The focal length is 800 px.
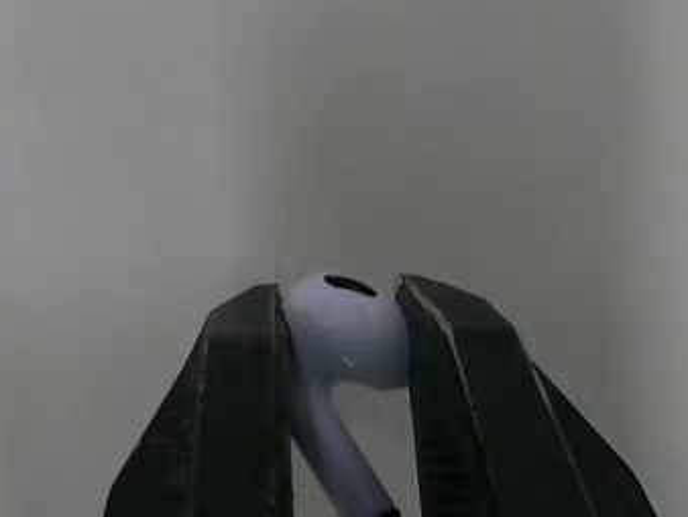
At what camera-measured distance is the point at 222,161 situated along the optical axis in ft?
0.344

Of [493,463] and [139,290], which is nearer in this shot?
[493,463]

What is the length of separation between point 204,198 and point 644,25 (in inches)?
2.47

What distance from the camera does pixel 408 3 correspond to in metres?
0.103

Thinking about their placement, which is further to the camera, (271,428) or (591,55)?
(591,55)

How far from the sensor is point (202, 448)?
66 millimetres

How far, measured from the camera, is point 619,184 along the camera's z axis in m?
0.111

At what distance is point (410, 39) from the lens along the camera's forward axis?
0.340ft

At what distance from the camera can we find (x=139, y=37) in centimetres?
10.1

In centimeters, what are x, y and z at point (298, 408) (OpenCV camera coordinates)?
(-0.5, 1.7, 9.1)

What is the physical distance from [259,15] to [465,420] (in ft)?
0.193

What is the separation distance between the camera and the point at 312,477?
9.8cm

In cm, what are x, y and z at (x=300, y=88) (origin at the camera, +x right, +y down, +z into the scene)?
(-0.6, -2.2, 10.4)

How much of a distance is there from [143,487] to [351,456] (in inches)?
1.21

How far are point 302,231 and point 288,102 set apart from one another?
0.017m

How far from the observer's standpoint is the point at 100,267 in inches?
4.17

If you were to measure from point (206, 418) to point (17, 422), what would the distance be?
0.052 metres

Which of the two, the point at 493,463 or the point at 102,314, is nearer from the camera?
the point at 493,463

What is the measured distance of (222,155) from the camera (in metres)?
0.105

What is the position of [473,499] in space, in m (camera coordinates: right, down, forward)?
(0.011, 0.020, 0.069)
